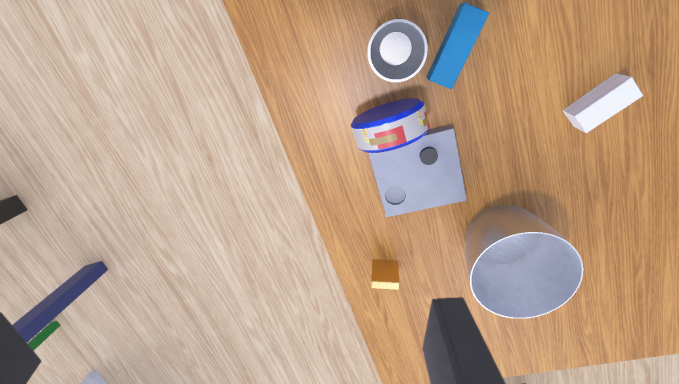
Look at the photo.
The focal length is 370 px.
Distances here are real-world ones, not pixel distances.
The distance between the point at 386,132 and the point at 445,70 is 101 millimetres.
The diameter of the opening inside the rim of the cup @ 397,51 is 56 millimetres.
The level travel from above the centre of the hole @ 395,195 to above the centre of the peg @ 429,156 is 68 millimetres.
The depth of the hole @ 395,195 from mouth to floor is 5 millimetres.
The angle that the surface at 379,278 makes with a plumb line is 2 deg.
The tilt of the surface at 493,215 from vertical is 10 deg.
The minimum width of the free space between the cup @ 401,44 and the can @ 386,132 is 26 millimetres.
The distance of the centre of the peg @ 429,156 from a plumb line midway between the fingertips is 127 millimetres.
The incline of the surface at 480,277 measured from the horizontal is 81 deg.
